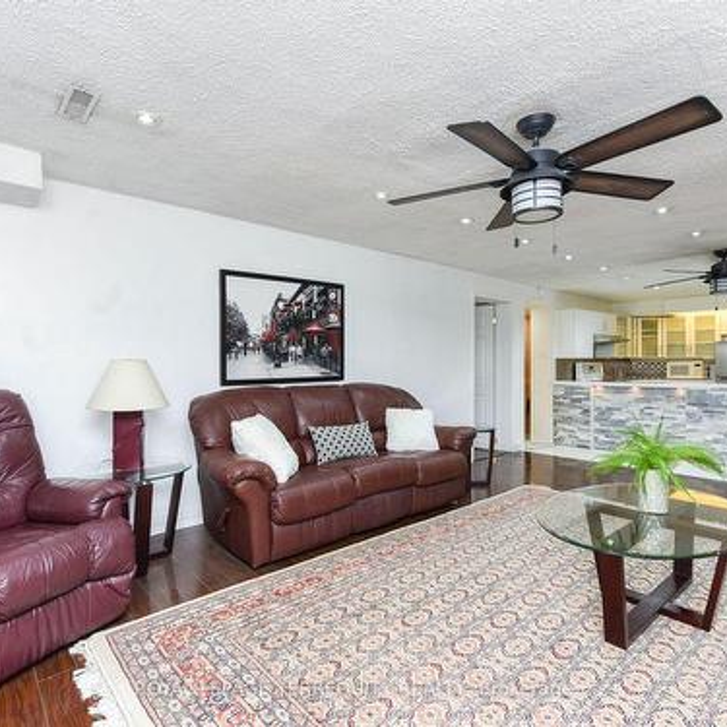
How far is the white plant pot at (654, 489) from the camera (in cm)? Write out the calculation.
Edges: (654, 471), (655, 513)
True size ≈ 21.3 cm
Size in the image = √((655 - 654)² + (513 - 471)²) = 42 px
Focal length ≈ 500 px
Depth = focal length × true size / size in the image = 500 × 21.3 / 42 = 253.6 cm
